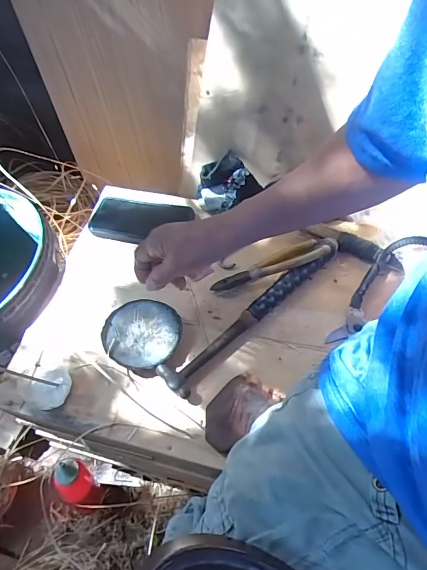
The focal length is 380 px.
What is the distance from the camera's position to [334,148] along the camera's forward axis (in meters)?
0.348

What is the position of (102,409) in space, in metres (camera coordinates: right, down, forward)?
(-0.133, 0.149, 0.451)

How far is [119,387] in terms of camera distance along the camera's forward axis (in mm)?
464

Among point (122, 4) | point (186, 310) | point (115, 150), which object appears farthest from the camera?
point (115, 150)

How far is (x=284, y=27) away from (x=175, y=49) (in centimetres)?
21.0

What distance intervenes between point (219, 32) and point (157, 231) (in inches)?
12.54

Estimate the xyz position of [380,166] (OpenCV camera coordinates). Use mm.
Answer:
(144, -102, 331)

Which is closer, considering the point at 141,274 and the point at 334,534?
the point at 334,534

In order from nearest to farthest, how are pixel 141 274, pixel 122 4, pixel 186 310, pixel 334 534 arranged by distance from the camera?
1. pixel 334 534
2. pixel 141 274
3. pixel 186 310
4. pixel 122 4

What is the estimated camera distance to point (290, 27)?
1.696 ft

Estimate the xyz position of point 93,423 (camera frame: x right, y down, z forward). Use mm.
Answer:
(-143, 164, 446)

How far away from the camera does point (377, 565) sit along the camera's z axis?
11.25 inches

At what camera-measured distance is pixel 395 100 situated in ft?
0.898

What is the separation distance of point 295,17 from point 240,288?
0.367 meters

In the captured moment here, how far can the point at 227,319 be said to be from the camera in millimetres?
511

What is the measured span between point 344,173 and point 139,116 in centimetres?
52.8

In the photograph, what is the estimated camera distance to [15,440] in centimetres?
67.5

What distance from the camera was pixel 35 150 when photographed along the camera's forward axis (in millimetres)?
999

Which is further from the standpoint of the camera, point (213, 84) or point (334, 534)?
point (213, 84)

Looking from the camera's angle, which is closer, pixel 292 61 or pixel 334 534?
pixel 334 534

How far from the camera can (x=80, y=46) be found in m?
0.648

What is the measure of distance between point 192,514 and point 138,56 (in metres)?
0.689

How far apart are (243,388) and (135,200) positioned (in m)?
0.343
